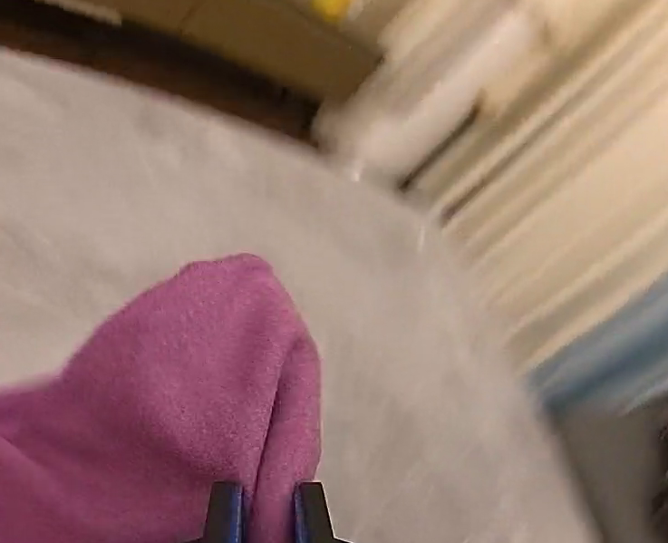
**Question:** I want to know how far the spot at column 592, row 480 is from the camera.
**Answer:** Estimated at 32.1 in.

**Question:** Is the spot at column 166, row 497 nearer the camera than the spot at column 393, row 478, or is it the reverse?
**Answer:** The nearer one is the spot at column 166, row 497.

**Question:** So how far away from us is the spot at column 608, row 365 in this picture?
**Answer:** It's 63.0 in away.

